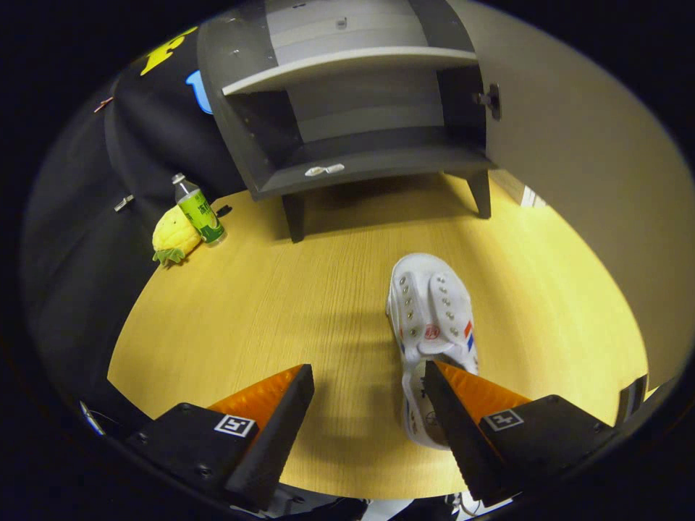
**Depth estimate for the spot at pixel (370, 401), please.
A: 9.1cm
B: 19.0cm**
B

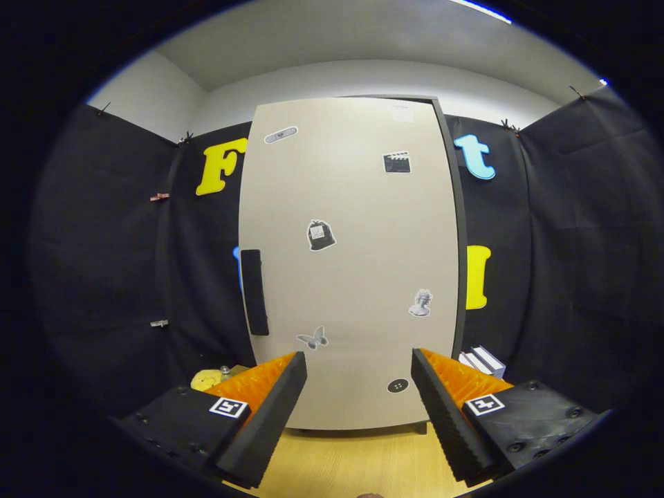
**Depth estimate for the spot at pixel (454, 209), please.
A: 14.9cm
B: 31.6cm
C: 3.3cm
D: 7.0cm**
B

